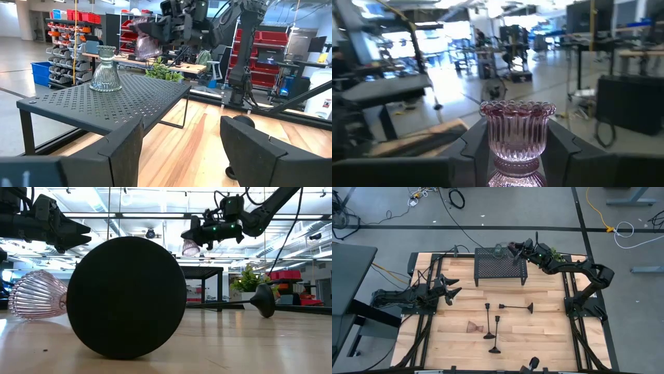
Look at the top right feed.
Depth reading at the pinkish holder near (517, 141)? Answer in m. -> 0.08 m
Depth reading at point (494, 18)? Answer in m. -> 5.13 m
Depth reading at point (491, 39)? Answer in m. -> 4.94 m
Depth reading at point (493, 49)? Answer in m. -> 4.69 m
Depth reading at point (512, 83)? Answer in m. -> 4.13 m
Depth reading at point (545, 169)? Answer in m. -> 0.08 m
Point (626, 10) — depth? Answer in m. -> 4.50 m
